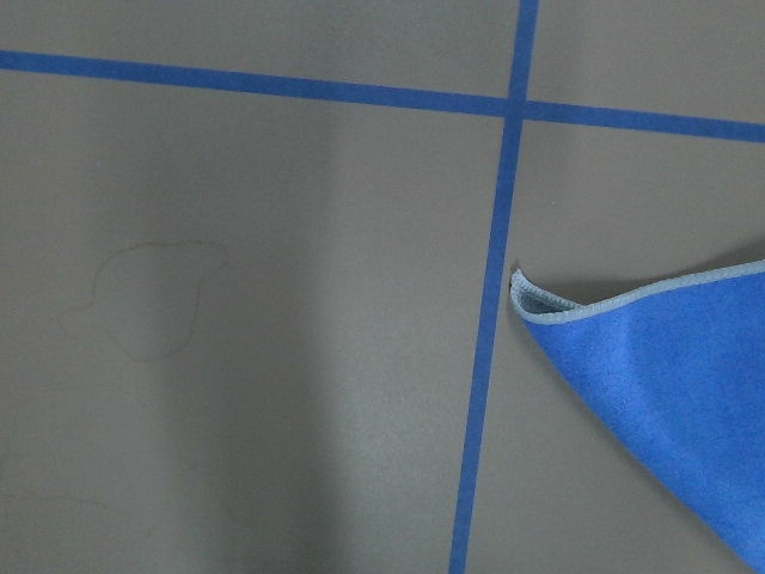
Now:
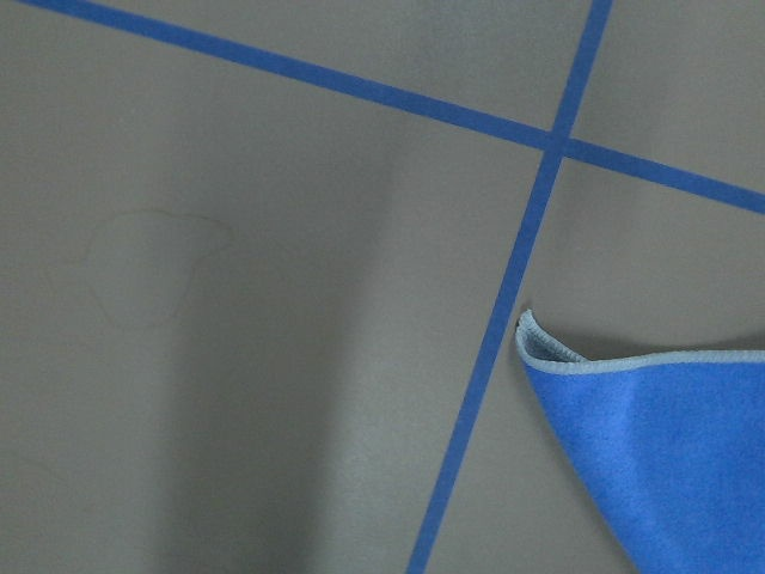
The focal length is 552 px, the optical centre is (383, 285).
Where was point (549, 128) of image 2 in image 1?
[505, 95]
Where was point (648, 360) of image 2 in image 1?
[637, 294]
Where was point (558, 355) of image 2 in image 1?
[554, 306]
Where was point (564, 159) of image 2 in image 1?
[525, 122]
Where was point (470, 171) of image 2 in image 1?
[439, 150]
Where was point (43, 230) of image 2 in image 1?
[47, 285]
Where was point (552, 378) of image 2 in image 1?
[552, 328]
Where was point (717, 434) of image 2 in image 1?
[713, 349]
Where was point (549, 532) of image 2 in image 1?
[575, 468]
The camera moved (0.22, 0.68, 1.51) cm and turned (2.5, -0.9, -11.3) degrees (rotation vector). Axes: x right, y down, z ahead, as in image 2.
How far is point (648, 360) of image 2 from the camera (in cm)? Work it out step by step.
Same point in image 1: (637, 294)
Lens distortion: small
With the camera's turn undone = (637, 294) rotated by (-2.5, 0.9, 11.3) degrees = (639, 369)
Parallax in x = 639 - 648 = -9 px, too small to triangulate
Depth ≈ 28.9 cm
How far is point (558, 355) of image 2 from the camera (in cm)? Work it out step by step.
Same point in image 1: (554, 306)
Lens distortion: small
With the camera's turn undone = (554, 306) rotated by (-2.5, 0.9, 11.3) degrees = (554, 364)
Parallax in y = 364 - 355 = 9 px, too small to triangulate
Depth ≈ 29.8 cm
